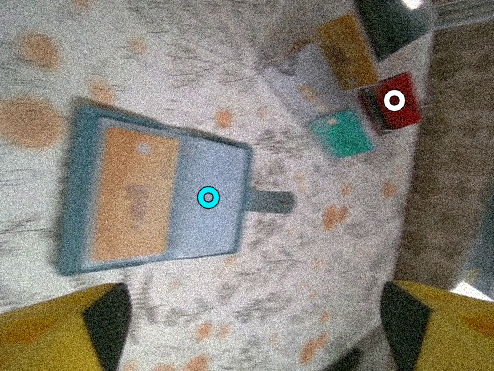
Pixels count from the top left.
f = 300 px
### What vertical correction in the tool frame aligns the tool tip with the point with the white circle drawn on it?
up by 1.1 centimeters

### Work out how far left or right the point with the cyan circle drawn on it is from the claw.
left by 3.6 centimeters

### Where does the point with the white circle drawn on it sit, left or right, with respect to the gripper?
right

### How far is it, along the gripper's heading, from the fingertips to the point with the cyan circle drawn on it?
15.2 centimeters

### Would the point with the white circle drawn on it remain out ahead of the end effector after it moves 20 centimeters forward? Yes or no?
yes

